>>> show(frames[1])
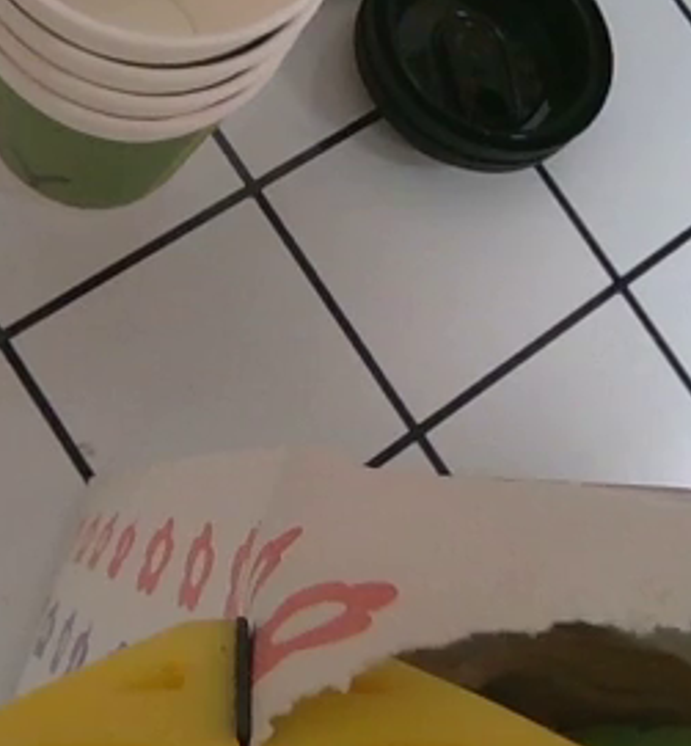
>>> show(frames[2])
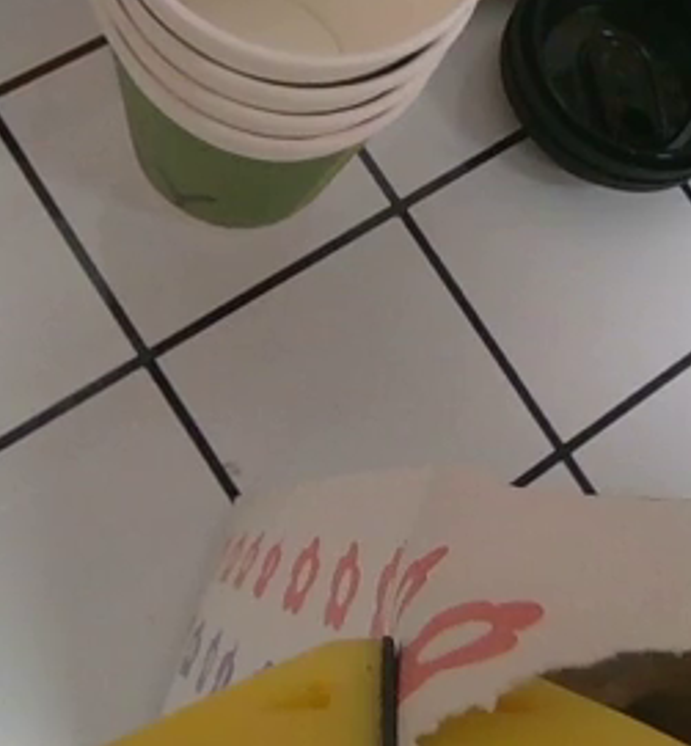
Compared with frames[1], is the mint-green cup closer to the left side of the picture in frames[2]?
No
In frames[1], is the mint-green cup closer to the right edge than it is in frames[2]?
No
